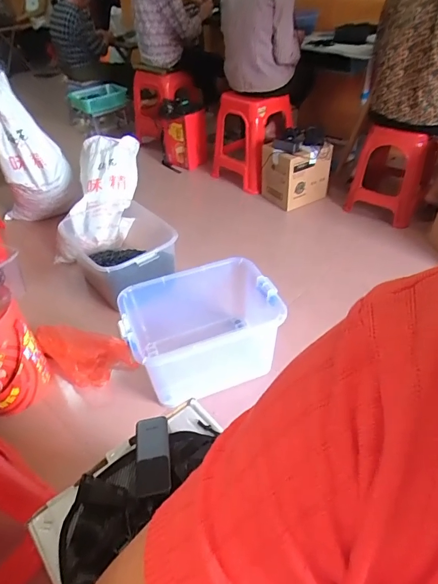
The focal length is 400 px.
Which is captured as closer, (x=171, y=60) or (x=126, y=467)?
(x=126, y=467)

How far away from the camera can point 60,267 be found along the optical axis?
5.276 feet

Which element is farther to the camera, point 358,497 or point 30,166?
point 30,166

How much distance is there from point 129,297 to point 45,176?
3.412 ft

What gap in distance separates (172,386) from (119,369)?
0.268 metres

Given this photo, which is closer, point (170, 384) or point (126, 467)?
point (126, 467)

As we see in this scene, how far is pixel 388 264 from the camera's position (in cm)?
195.2

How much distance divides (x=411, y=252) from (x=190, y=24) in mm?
1692

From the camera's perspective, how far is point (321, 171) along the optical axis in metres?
2.119

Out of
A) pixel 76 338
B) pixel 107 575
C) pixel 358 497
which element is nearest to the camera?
pixel 358 497

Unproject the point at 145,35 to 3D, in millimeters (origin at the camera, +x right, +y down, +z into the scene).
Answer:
(-419, -1456, 2243)

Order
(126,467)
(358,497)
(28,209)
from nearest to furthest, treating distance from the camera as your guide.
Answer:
(358,497), (126,467), (28,209)

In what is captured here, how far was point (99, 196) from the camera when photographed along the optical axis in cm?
184.0

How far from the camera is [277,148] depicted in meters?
2.016

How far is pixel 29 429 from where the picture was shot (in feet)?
3.951

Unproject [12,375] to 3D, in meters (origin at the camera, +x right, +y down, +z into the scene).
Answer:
(-0.624, 0.254, 1.197)

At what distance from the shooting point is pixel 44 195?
2.002 meters

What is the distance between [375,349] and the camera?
165mm

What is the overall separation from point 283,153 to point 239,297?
3.226ft

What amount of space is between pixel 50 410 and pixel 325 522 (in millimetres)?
1297

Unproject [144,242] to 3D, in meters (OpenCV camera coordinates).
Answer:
(-0.356, -0.234, 1.883)

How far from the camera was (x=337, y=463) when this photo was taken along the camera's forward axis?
0.163m

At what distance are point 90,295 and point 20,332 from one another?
440 mm
